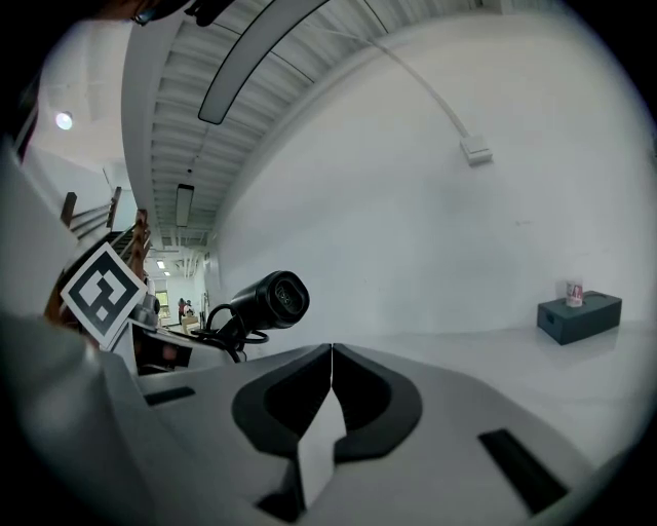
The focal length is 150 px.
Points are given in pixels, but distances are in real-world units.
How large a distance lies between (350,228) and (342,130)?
535mm

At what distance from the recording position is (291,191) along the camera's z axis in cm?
89.1

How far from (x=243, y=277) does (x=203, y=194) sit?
1.481 meters

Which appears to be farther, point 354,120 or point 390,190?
point 354,120

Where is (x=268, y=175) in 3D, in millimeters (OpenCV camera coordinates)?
(-490, -702, 1073)

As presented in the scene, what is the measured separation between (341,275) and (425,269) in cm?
34.3

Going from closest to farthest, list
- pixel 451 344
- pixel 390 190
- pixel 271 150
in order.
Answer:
pixel 451 344, pixel 390 190, pixel 271 150

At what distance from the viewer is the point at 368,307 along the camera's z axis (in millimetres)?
605

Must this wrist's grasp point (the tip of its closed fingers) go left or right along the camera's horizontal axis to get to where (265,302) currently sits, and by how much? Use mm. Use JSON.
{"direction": "left", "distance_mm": 66}

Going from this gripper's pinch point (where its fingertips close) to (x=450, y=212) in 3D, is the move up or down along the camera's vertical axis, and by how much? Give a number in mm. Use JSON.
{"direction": "up", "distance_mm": 222}

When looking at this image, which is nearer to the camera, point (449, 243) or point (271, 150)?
point (449, 243)

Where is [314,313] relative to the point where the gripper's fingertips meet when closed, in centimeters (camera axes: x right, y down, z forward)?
(-7.8, 20.5, 68.0)

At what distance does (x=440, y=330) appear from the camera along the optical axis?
0.438 meters

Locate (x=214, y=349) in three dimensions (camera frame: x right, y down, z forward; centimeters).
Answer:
(-11.3, 8.3, 11.8)

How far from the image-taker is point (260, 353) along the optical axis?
1222mm

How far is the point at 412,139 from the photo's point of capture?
46.2 cm

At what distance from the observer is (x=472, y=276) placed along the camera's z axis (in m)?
0.380

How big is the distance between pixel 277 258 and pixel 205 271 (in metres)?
2.147

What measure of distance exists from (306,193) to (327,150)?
0.854ft

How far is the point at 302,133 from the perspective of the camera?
83.8 cm

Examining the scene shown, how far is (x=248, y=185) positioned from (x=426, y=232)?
5.025ft

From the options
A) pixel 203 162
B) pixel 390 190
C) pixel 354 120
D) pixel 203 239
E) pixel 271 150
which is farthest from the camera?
pixel 203 239

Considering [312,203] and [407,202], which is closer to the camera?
[407,202]

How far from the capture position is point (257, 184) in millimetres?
1186

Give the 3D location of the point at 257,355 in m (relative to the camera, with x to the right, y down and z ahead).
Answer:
(-0.702, 0.873, 1.274)

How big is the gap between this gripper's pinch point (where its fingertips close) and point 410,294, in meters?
0.494

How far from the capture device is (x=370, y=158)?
0.576 metres
